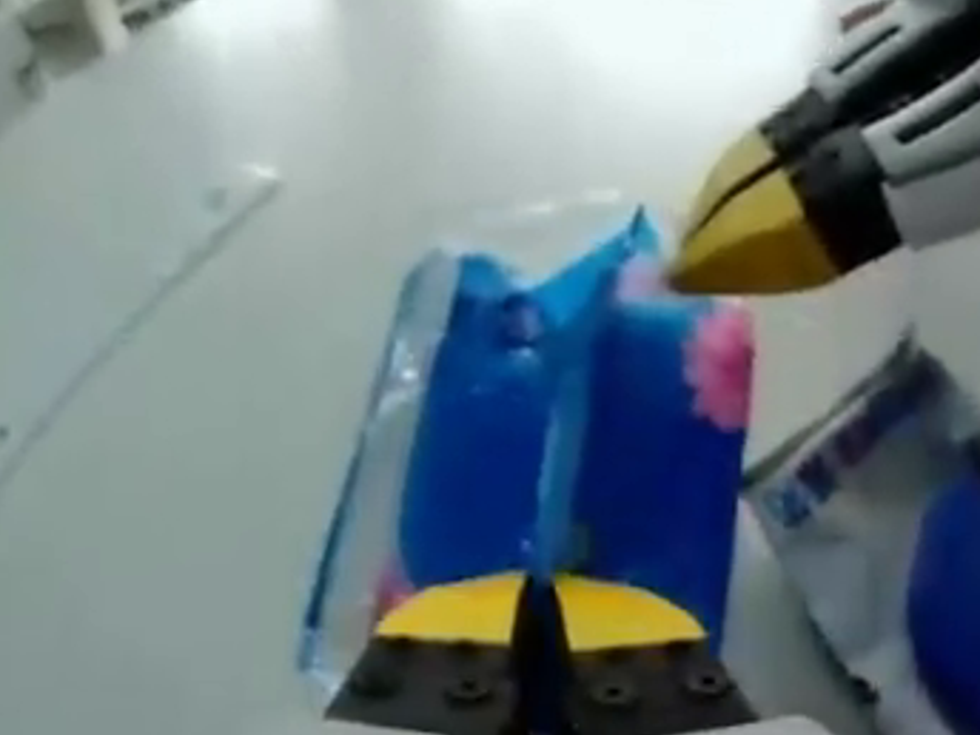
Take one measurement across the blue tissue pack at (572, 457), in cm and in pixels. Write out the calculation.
Physical size ≈ 10.0 cm
Endpoints: (360, 433), (740, 477)
Apparent size = sqrt((740 - 360)^2 + (477 - 433)^2) = 383 px
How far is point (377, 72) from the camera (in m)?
0.448
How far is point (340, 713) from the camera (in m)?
0.065
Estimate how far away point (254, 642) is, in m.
0.172
